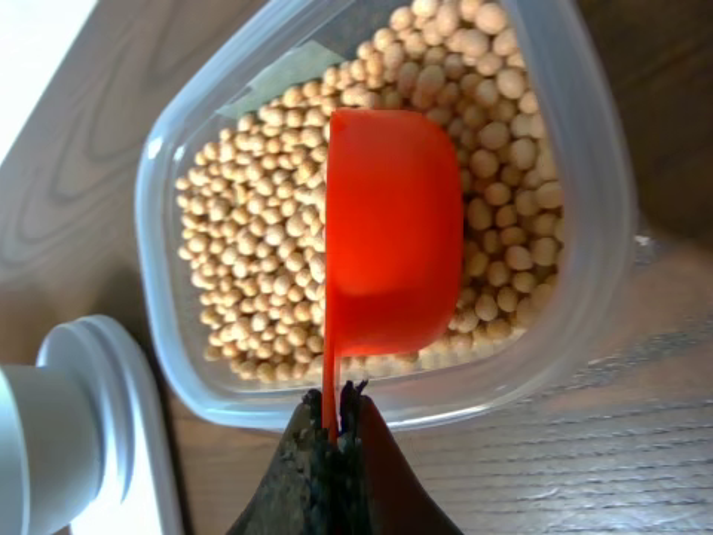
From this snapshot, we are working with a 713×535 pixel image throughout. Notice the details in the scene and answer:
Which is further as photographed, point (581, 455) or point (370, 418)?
point (581, 455)

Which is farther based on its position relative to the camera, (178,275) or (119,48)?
(119,48)

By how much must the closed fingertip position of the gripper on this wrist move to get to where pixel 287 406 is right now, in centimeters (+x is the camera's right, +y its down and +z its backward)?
(-1.4, 0.8, -5.1)

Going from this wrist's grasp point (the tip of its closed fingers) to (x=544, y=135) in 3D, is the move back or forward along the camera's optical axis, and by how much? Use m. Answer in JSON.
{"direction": "forward", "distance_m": 0.020}

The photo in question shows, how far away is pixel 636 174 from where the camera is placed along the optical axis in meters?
0.146

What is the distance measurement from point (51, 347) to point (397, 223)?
34.3cm

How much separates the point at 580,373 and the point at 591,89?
0.316ft

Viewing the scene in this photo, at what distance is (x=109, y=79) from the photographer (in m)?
0.357

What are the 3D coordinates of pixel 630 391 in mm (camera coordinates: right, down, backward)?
(81, 37, -148)

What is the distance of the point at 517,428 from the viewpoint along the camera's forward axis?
170 mm

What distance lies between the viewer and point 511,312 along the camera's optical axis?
0.122 metres

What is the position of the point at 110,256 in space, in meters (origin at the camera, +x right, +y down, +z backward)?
(-0.191, -0.009, -0.360)

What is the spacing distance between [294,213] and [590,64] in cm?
9.8

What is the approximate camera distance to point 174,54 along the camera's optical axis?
0.299 meters

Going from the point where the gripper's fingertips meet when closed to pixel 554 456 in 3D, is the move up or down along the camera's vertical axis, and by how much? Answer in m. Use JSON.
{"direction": "down", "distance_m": 0.028}

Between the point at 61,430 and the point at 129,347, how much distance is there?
0.065 meters

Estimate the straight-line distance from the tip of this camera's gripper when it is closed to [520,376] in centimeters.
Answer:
4.2

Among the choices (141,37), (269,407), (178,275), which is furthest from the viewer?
(141,37)

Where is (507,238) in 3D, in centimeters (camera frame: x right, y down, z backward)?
(3.7, -0.7, -12.1)

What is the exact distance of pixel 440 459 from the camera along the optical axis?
0.188 m

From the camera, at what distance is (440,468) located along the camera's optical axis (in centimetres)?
18.9

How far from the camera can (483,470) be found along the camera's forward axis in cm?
17.8

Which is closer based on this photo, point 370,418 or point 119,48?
point 370,418

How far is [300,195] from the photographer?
16.2 cm

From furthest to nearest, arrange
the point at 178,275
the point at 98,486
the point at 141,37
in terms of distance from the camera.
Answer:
the point at 141,37, the point at 98,486, the point at 178,275

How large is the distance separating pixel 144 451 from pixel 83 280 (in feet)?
0.581
